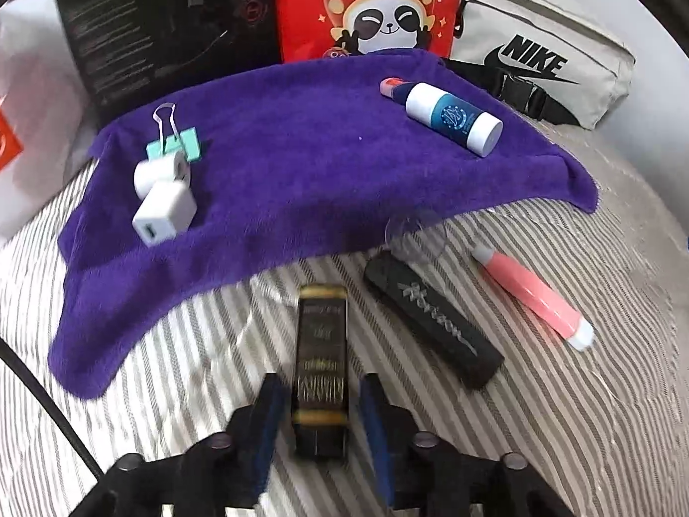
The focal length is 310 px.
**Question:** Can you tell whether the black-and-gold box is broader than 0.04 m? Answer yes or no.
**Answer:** No

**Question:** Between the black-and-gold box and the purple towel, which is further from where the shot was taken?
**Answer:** I think the purple towel.

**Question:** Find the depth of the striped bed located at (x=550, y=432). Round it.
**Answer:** That's 0.11 m.

